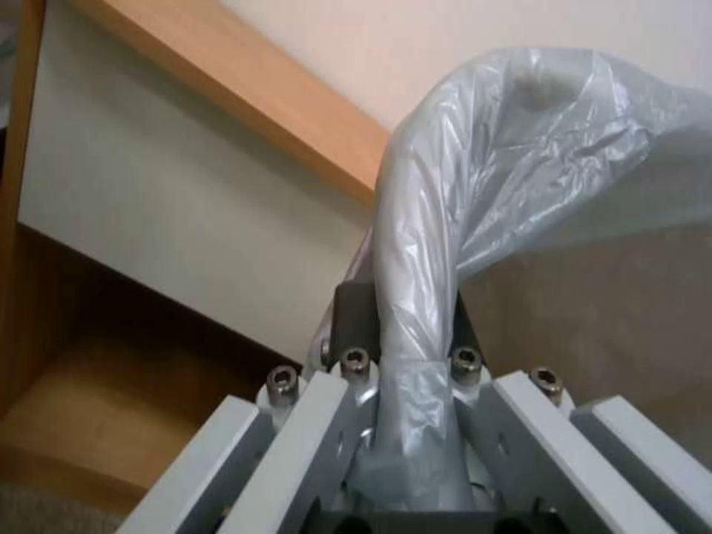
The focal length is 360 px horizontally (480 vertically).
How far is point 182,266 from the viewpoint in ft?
1.008

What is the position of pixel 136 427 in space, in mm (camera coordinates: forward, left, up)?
(458, 281, -153)

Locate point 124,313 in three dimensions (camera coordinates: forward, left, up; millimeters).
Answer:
(553, 357, -53)

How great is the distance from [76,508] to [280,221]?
0.381 m

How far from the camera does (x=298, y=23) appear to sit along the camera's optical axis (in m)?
0.530

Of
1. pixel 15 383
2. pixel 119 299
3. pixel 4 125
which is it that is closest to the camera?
pixel 4 125

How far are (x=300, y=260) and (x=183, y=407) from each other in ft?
1.044

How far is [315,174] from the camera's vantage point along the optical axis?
0.278m

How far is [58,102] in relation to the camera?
0.253 meters

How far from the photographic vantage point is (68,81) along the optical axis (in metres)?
0.249

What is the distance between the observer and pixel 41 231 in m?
0.292

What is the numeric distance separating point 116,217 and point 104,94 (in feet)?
0.237

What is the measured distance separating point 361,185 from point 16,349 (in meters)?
0.379

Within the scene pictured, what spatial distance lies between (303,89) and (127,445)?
38.5 cm

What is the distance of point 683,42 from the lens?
58.6cm

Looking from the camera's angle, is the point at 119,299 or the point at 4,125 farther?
the point at 119,299

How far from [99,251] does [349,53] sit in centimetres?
40.0

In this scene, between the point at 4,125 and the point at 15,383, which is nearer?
the point at 4,125

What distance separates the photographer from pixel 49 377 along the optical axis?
0.441 meters

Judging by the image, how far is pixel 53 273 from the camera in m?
0.375

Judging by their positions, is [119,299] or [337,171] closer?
[337,171]

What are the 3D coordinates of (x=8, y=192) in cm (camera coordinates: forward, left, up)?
(27.6, 26.8, 4.3)

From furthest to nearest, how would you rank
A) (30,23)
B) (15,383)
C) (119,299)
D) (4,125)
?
(119,299), (15,383), (4,125), (30,23)
